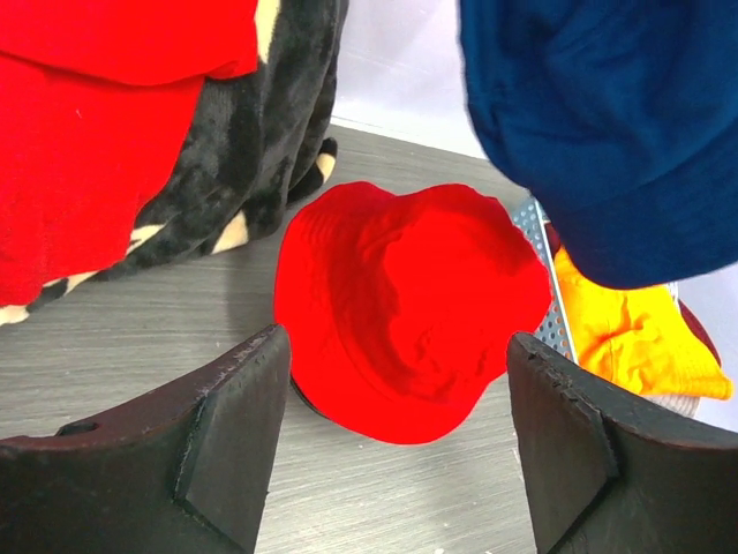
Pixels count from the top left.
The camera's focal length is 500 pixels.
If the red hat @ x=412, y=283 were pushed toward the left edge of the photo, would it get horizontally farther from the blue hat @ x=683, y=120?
yes

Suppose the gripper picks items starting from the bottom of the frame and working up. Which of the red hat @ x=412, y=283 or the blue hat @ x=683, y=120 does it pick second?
the blue hat

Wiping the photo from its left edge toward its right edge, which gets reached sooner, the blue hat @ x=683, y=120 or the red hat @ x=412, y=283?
the red hat

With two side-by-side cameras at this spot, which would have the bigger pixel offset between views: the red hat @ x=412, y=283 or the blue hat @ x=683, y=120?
the blue hat

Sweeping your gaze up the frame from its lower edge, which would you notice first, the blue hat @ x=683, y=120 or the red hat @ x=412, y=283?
the red hat

